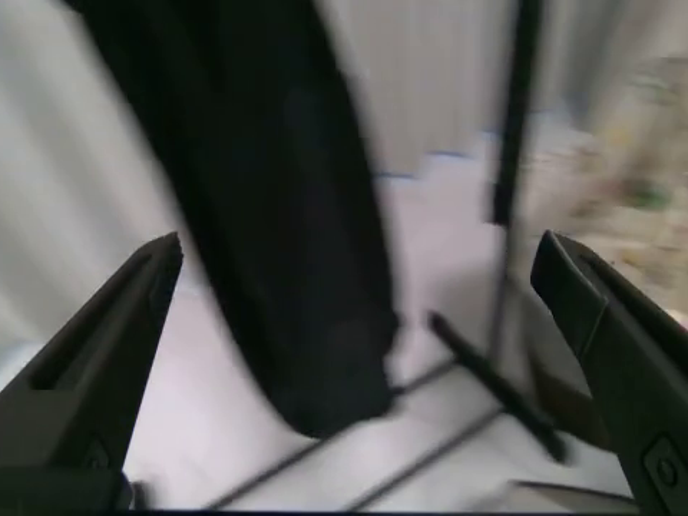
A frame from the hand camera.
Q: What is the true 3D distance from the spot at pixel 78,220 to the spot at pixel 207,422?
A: 550 mm.
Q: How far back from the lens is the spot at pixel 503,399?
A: 917 mm.
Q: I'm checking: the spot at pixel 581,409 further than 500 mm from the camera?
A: Yep.
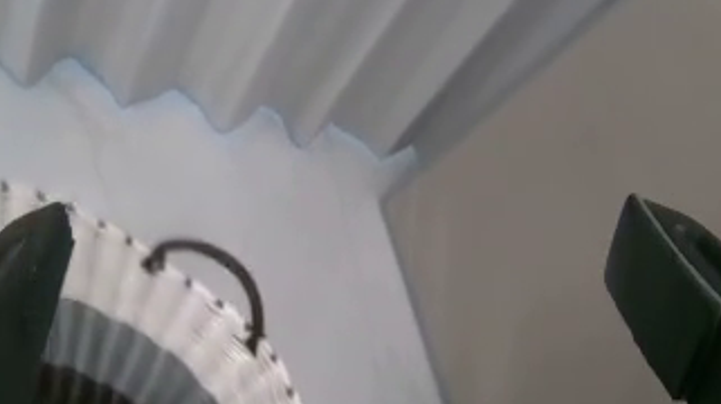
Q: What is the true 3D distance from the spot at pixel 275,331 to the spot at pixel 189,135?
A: 440 mm.
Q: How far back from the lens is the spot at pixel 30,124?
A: 1262 mm.
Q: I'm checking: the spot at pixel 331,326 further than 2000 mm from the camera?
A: Nope.
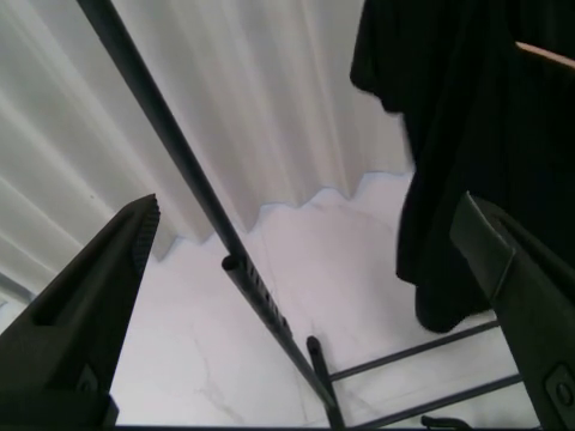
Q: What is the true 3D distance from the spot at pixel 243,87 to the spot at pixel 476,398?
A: 994 mm.
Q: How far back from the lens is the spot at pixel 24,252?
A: 1238 mm.
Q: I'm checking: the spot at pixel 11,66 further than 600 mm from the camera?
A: Yep.
